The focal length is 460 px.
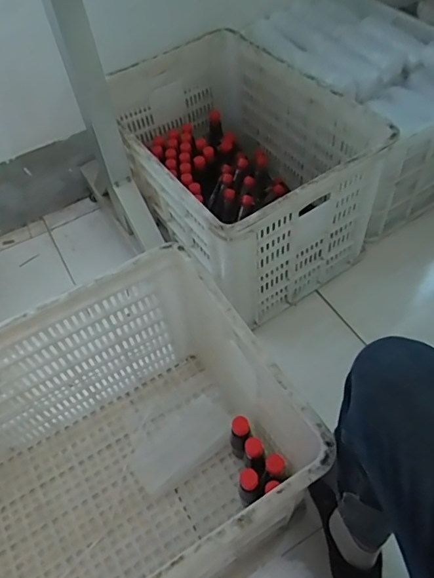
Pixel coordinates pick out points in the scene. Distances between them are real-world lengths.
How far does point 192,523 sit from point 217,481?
0.083 m

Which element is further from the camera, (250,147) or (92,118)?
(250,147)

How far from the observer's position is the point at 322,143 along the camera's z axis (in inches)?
41.92

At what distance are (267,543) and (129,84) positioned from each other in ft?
3.409

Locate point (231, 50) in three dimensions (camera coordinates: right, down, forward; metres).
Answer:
(0.036, -0.611, 1.175)

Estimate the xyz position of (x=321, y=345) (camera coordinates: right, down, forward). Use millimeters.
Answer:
(235, 128, 1034)

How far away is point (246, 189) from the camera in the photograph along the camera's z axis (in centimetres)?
124.3

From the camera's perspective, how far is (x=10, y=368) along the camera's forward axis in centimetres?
75.5

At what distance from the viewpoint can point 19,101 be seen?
111.6 cm

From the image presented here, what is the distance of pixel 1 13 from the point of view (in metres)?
1.004

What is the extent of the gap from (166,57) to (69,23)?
0.417 metres

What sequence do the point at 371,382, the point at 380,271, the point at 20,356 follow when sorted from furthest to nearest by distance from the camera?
the point at 380,271, the point at 20,356, the point at 371,382

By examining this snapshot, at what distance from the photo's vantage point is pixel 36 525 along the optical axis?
843 mm

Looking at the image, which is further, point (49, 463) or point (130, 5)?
point (130, 5)

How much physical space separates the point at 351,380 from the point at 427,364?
0.266 ft

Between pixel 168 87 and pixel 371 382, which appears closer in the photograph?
pixel 371 382

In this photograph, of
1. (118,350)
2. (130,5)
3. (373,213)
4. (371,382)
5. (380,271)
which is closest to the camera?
(371,382)

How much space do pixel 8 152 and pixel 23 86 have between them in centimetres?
16.5

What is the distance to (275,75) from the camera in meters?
1.090

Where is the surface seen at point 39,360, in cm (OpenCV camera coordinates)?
(-30.0, 12.0, 77.4)

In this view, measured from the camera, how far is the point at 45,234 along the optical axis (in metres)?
1.287

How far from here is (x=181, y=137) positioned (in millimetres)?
1228

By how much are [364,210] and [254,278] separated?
30.3cm
